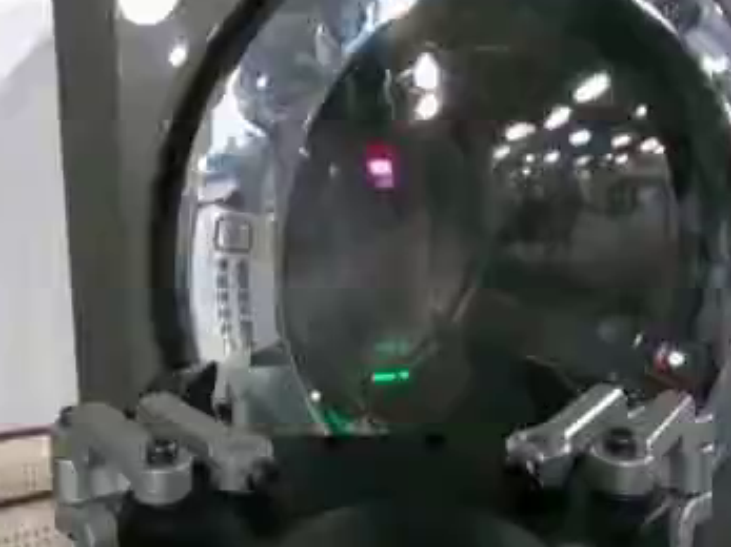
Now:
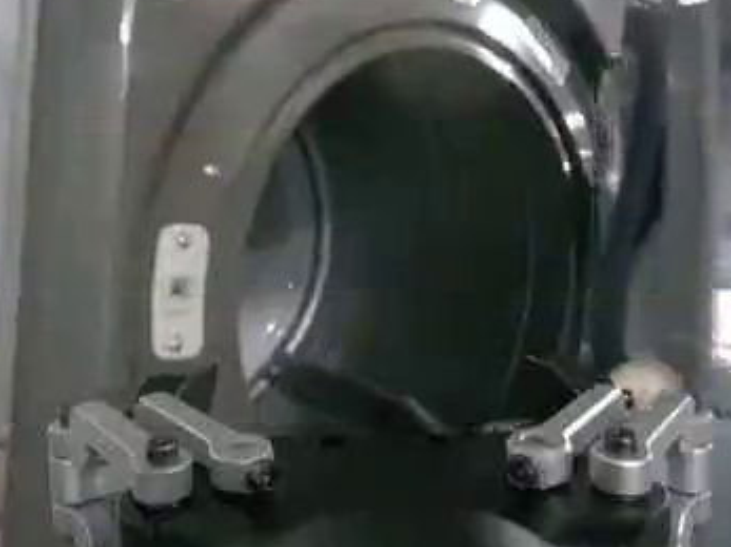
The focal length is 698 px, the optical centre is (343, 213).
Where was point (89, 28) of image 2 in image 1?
[89, 64]
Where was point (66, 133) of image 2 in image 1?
[85, 153]
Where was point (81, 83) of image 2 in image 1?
[90, 110]
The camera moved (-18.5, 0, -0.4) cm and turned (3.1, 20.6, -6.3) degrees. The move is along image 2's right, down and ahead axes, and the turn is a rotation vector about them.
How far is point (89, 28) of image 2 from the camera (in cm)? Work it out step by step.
Same point in image 1: (89, 64)
Lens distortion: small
With the camera's turn undone = (89, 64) rotated by (-3.1, -20.6, 6.3) degrees = (-226, 26)
Shift in x = -226 − 89 = -315 px
Pixels from centre = -226 − 343 = -569 px
Depth = (focal length × move right − pixels from centre × move ahead) ÷ shift = (698 × (-18.5) − (-569) × (-0.4)) ÷ (-315) = (-12913 − 227.6) ÷ (-315) = -13140.6 ÷ (-315) = 41.7 cm
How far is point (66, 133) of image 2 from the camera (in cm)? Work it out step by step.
Same point in image 1: (85, 153)
Lens distortion: small
With the camera's turn undone = (85, 153) rotated by (-3.1, -20.6, 6.3) degrees = (-249, 131)
Shift in x = -249 − 66 = -315 px
Pixels from centre = -249 − 343 = -592 px
Depth = (focal length × move right − pixels from centre × move ahead) ÷ shift = (698 × (-18.5) − (-592) × (-0.4)) ÷ (-315) = (-12913 − 236.8) ÷ (-315) = -13149.8 ÷ (-315) = 41.7 cm
